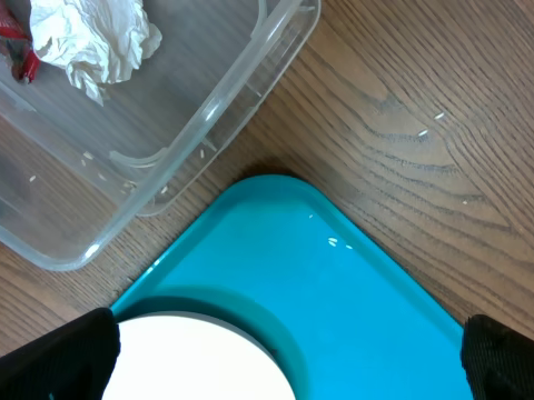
Prompt: What distance lies between the white tissue and the tips of the gripper, in mm? Roughly is fine.
Response: 181mm.

